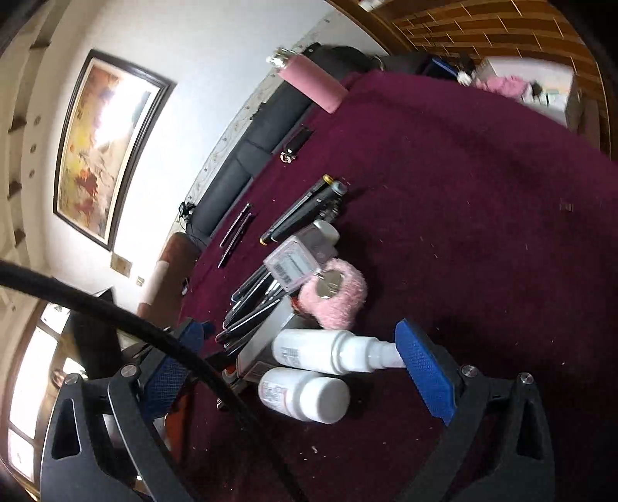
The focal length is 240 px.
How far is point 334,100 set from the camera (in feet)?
1.33

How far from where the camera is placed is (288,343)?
0.511 feet

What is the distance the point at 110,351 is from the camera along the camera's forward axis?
0.14m

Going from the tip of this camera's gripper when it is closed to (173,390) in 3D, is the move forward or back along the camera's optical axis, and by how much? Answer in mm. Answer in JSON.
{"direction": "back", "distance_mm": 56}

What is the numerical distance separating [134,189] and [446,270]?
219.6 centimetres

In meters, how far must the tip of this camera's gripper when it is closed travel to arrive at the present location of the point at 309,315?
0.04

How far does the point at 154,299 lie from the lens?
1.39 meters

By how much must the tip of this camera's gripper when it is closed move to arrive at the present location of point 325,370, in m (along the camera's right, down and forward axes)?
(0.015, 0.033, 0.000)

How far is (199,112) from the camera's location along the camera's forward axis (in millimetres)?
1361

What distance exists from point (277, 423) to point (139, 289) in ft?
9.52

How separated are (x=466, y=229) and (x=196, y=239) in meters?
1.87

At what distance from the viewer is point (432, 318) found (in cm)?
11.6

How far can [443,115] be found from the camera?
164 millimetres

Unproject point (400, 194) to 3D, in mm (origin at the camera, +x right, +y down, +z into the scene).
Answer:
(87, -50, 182)

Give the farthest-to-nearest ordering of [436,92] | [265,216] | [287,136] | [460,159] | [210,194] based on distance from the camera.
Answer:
1. [210,194]
2. [287,136]
3. [265,216]
4. [436,92]
5. [460,159]

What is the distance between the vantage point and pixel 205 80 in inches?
47.81

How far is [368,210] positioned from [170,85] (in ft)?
5.88

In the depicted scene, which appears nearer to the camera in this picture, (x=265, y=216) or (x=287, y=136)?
(x=265, y=216)

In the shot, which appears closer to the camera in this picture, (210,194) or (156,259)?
(210,194)

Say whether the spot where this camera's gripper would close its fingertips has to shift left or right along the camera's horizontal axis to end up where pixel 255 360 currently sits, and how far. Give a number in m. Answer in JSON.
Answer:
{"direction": "left", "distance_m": 0.035}

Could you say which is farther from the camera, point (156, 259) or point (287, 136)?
point (156, 259)

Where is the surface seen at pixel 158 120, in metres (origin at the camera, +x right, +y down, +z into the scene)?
(-1.029, -0.992, 1.334)

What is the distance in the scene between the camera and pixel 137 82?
1.09 metres

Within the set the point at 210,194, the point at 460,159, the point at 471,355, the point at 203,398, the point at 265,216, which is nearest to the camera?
the point at 471,355

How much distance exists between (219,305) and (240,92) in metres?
1.51

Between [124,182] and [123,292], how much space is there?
1.52 m

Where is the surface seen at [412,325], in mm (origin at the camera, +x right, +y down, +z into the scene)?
(53, 32, 97)
